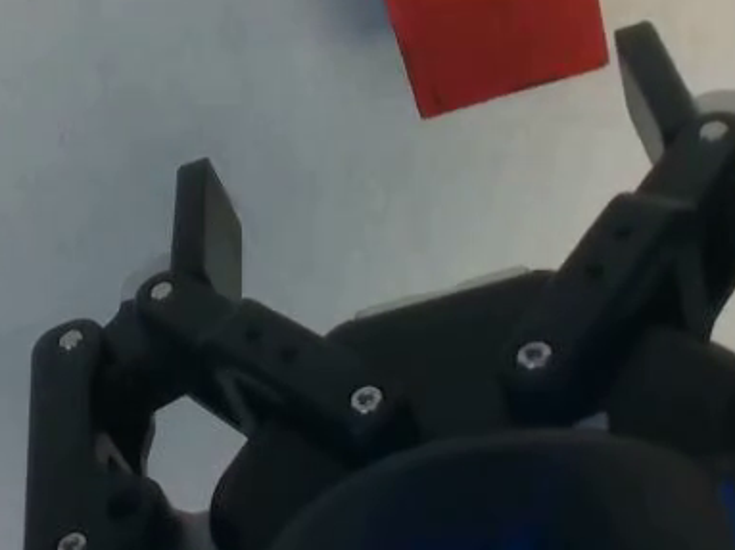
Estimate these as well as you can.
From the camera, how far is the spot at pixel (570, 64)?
288 mm
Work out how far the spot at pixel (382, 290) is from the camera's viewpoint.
408 mm
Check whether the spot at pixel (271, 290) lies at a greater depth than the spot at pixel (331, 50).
yes
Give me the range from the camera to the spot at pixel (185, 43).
340 mm
